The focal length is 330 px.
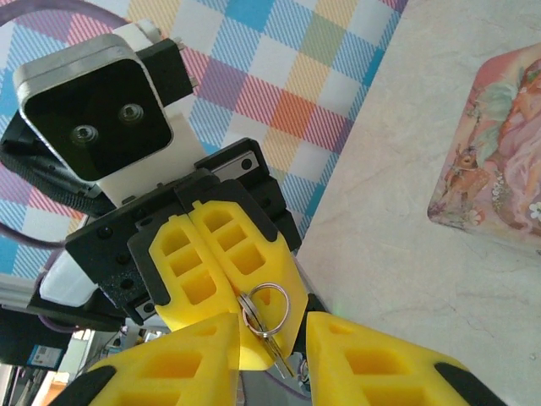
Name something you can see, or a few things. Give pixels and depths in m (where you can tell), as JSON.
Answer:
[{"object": "key ring", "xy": [263, 304]}, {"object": "decorated box", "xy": [489, 152], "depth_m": 0.304}]

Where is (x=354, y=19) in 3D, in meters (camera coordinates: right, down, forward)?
(0.200, -0.418, 0.749)

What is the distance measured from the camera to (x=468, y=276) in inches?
14.97

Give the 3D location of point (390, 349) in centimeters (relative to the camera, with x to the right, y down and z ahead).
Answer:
(2.6, 3.1, 7.0)

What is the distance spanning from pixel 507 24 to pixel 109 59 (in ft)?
1.739

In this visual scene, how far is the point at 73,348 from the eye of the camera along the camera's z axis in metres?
0.942

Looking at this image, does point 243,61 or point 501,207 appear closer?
point 501,207

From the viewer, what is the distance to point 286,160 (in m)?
0.813

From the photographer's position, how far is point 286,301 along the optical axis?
10.8 centimetres

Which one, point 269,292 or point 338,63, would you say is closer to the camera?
point 269,292

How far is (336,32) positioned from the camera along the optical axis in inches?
29.46

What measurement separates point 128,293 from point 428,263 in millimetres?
397

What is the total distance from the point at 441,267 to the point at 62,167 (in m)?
0.421

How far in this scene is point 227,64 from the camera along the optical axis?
0.717 metres

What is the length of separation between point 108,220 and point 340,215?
0.580m

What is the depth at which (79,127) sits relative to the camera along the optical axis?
0.376 feet

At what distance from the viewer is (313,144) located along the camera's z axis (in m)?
0.816

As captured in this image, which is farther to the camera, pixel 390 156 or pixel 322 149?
pixel 322 149
